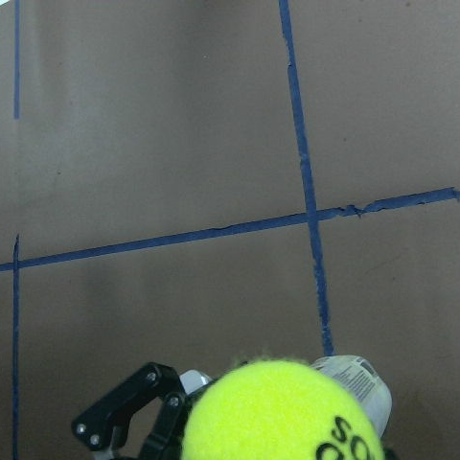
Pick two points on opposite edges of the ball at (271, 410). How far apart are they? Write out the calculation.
True span ≈ 5.5 cm
Opposite edges: (192, 410), (362, 410)
Apparent span = 362 - 192 = 170 px
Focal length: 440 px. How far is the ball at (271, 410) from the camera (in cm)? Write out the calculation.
Distance from the camera = focal length × true span / apparent span = 440 × 5.5 / 170 = 14.2 cm
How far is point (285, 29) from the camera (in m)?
0.47
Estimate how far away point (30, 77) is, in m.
0.62
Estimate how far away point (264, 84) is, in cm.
46.9
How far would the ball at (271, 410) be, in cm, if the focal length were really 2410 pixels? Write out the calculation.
Distance from the camera = focal length × true span / apparent span = 2410 × 5.5 / 170 = 78.0 cm
